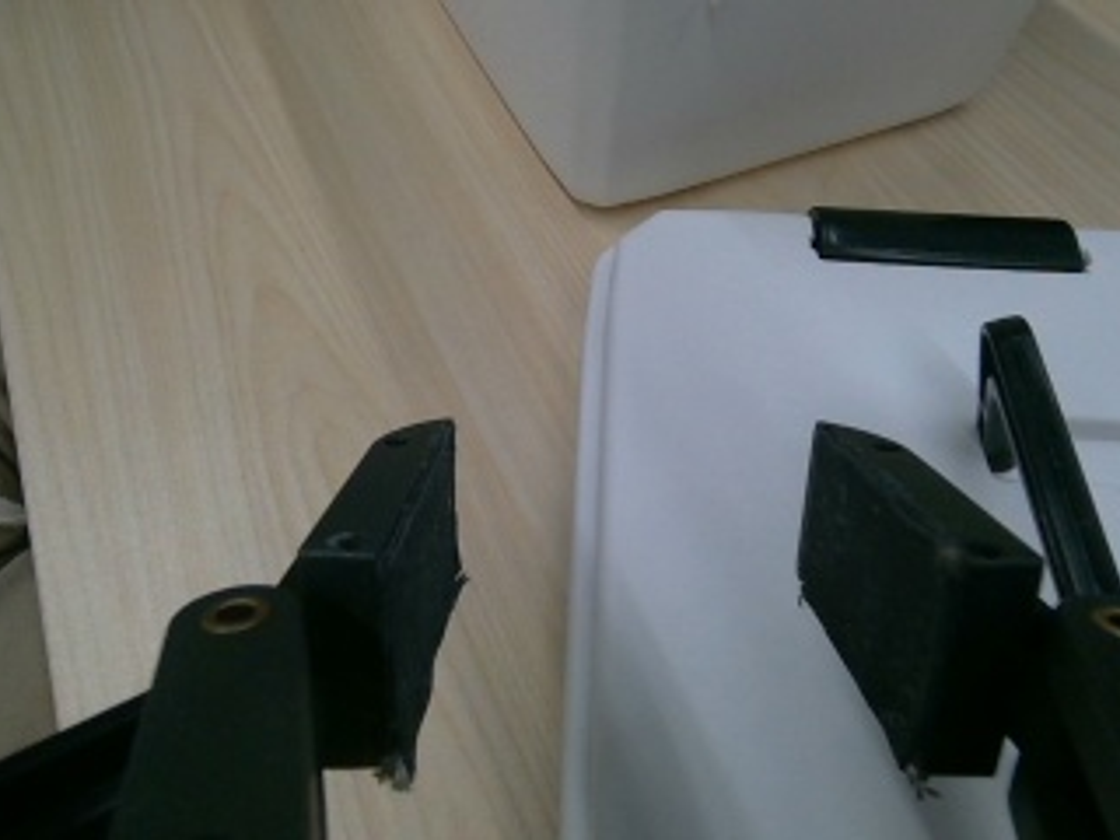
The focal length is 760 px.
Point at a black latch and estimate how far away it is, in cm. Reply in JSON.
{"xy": [946, 239], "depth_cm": 19.2}
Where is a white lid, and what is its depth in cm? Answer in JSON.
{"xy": [708, 442], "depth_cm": 16.4}
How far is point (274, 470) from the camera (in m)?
0.188
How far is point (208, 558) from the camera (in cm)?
17.6
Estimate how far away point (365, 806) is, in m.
0.151
